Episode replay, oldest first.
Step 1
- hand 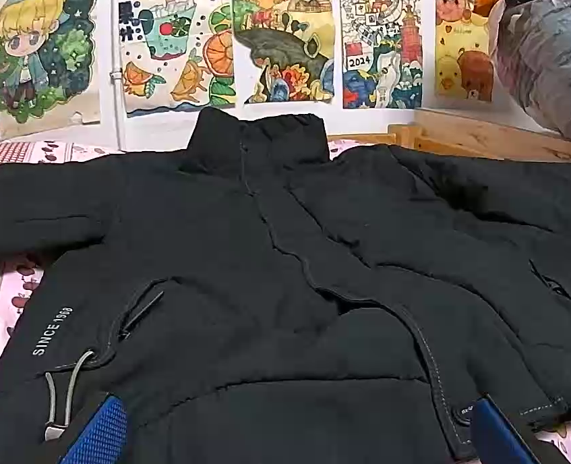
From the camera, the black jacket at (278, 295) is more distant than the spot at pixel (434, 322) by 88 mm.
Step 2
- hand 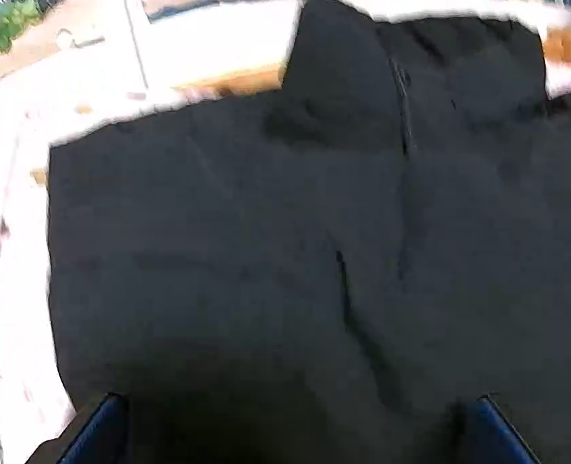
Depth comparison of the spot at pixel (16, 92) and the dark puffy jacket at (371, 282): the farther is the spot at pixel (16, 92).
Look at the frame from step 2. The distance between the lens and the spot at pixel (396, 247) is 170 mm.
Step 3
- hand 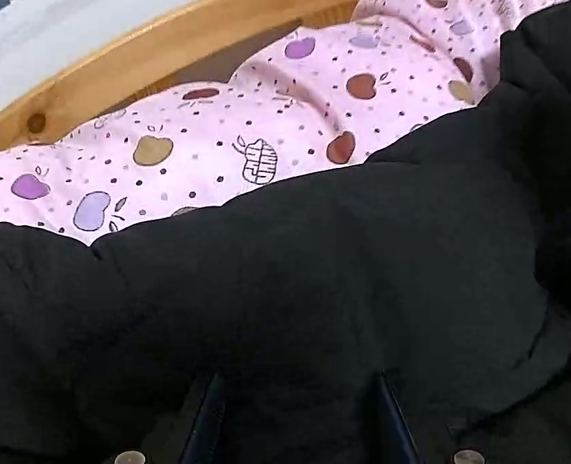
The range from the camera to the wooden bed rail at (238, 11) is 348 mm.
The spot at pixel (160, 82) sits 350 mm from the camera.
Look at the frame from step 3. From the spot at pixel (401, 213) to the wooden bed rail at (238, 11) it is 311 mm.
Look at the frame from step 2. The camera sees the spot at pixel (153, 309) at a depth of 147 mm.
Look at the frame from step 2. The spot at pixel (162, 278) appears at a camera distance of 157 mm.
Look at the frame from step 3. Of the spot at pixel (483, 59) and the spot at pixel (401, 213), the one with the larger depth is the spot at pixel (483, 59).
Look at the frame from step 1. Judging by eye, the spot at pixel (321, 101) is 1027 mm from the camera.
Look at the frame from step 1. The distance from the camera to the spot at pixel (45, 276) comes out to 298 mm.
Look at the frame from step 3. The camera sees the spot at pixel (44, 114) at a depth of 312 mm.
